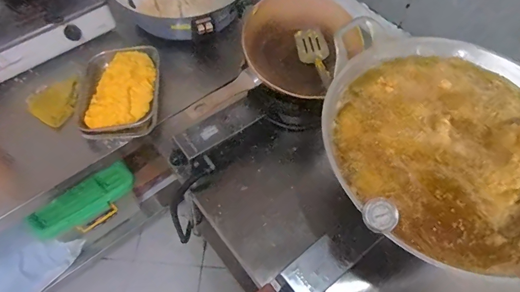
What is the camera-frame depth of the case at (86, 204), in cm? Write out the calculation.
Edge pixels: (35, 233), (131, 171)
Actual size across the view ≈ 38.2 cm
Size in the image = √((131 - 35)² + (233 - 171)²) = 114 px
Focal length ≈ 350 px
Distance = focal length × actual size / size in the image = 350 × 38.2 / 114 = 117.3 cm
